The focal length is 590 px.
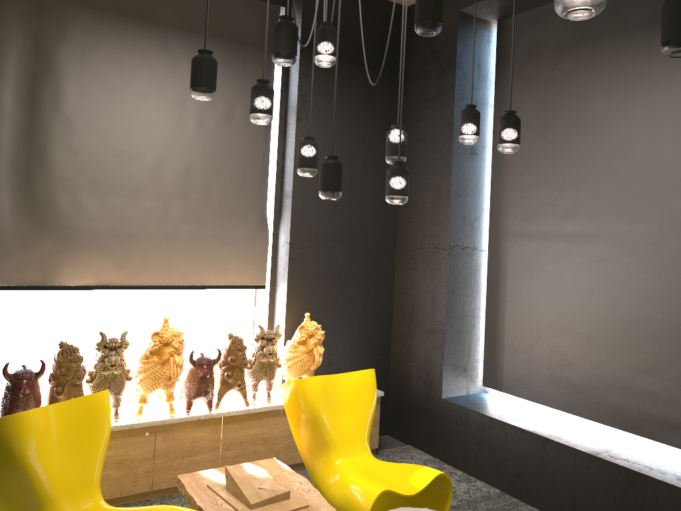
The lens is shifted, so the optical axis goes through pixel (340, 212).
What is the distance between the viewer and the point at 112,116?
167 inches

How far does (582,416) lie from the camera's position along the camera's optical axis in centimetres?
418

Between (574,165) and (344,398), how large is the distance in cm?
238

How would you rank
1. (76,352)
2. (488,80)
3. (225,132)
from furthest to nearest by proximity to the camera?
(488,80) > (225,132) > (76,352)

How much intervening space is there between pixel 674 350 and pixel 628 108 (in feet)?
5.34

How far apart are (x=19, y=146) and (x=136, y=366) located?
167 cm

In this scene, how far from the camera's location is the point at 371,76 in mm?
5256

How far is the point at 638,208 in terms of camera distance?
155 inches

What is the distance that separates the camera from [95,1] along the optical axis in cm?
419

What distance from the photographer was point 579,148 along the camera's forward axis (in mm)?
4346

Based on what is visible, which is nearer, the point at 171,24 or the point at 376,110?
the point at 171,24

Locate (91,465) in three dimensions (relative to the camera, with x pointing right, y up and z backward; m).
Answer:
(-1.25, -1.27, -2.95)

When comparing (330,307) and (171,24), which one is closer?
(171,24)

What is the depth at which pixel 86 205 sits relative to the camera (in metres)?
4.14

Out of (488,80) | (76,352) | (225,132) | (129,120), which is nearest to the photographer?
(76,352)

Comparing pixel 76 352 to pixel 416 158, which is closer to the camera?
pixel 76 352

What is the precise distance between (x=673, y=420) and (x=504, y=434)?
110 centimetres

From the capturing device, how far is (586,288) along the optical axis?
423 centimetres

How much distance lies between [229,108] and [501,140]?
2.39 m

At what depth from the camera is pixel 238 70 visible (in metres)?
4.80

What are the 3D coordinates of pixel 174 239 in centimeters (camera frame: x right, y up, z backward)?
(-127, -20, -449)

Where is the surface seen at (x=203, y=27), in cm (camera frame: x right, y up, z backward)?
(-108, 146, -464)

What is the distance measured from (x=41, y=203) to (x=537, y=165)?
3.66m
